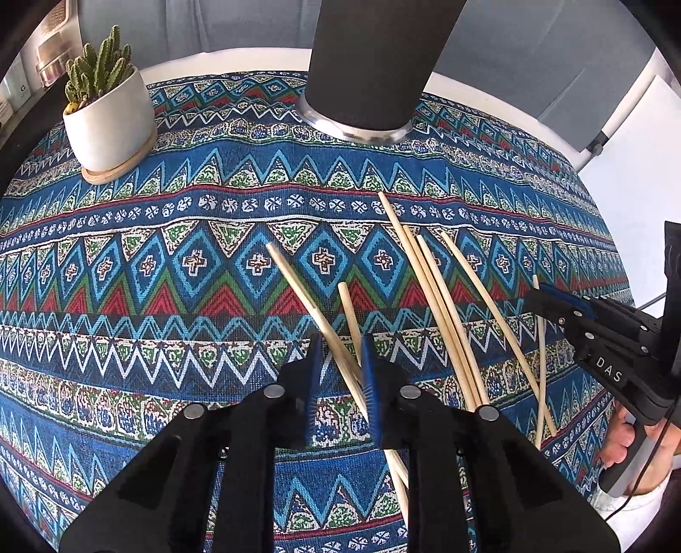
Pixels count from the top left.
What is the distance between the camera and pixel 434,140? 0.224 m or so.
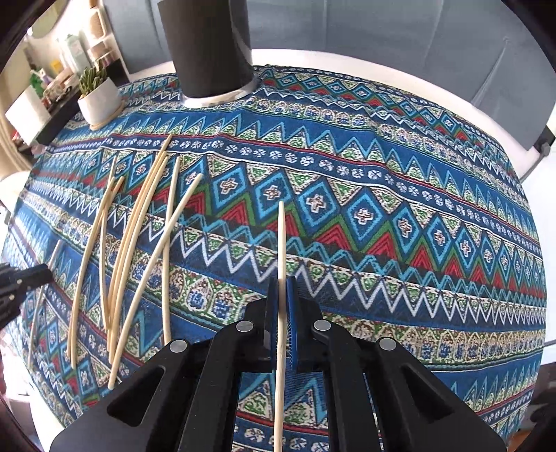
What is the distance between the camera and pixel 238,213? 0.156 m or so.
